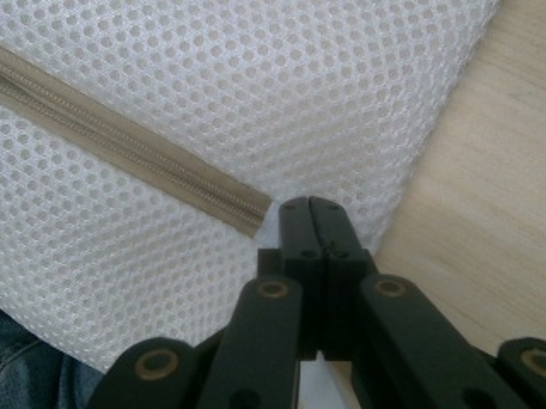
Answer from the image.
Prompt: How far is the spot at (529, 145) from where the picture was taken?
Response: 3.8 inches

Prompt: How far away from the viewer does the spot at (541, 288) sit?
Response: 3.7 inches

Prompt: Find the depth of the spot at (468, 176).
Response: 4.0 inches

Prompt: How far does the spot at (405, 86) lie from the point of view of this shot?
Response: 4.2 inches

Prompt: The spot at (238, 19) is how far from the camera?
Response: 4.5 inches

